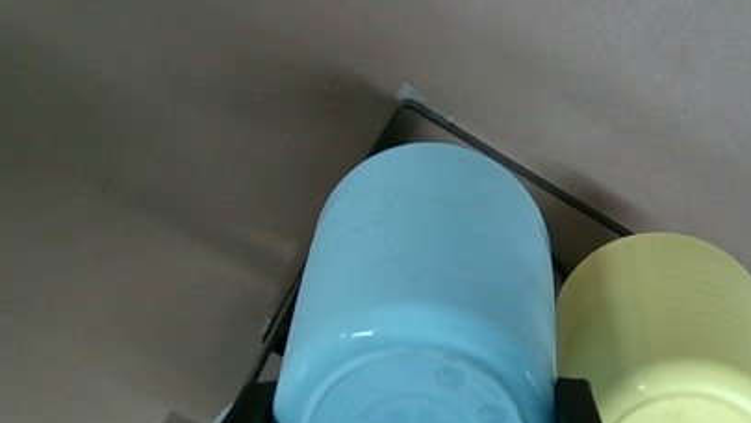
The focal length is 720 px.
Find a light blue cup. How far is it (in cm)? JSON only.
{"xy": [414, 388], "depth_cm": 13.4}
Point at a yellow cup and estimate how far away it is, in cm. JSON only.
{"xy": [666, 327], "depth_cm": 19.9}
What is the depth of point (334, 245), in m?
0.170
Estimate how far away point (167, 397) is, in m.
0.343
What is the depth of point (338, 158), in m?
0.318
